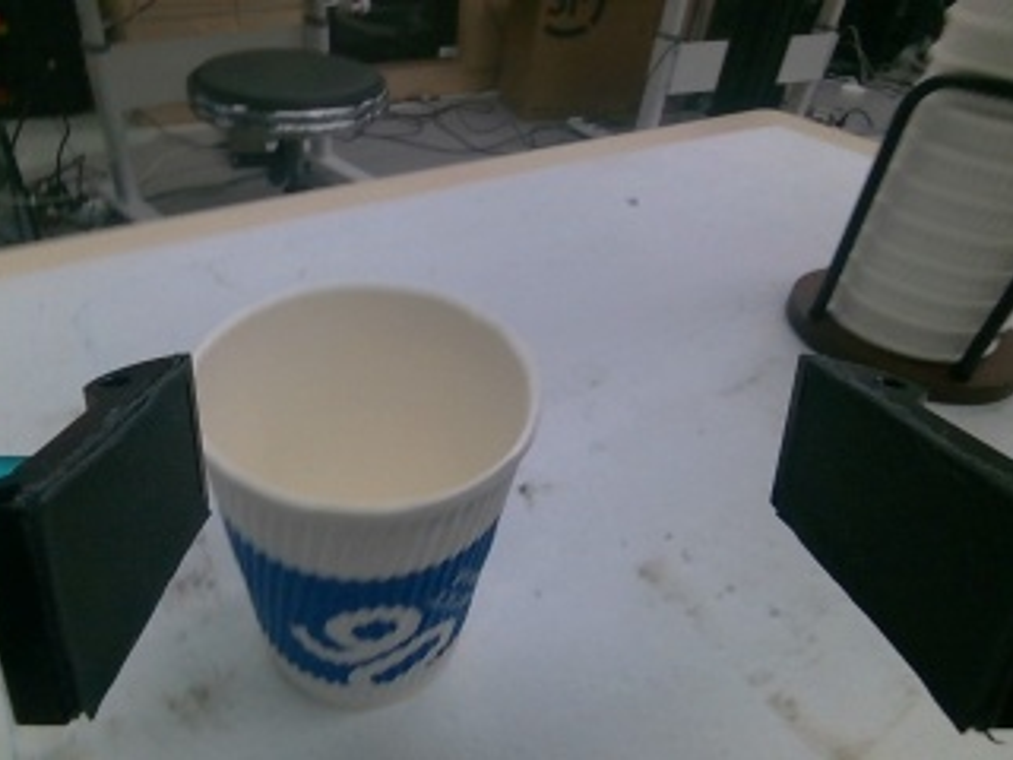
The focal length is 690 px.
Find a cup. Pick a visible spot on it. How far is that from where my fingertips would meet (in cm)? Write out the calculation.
Where the fingertips would meet: pixel (486, 424), depth ~ 11.4 cm
Cup: pixel (368, 394), depth ~ 18.3 cm
Forward = object depth - fingertip depth = 18.3 - 11.4 = 6.9 cm
Right of the fingertips ~ -2.5 cm
Down from the fingertips ~ -0.4 cm
Distance = sqrt(forward**2 + right**2 + down**2) = sqrt(6.9**2 + (-2.5)**2 + (-0.4)**2) = 7.3 cm
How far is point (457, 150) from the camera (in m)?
2.312
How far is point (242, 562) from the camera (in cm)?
15.8
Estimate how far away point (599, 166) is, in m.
0.519
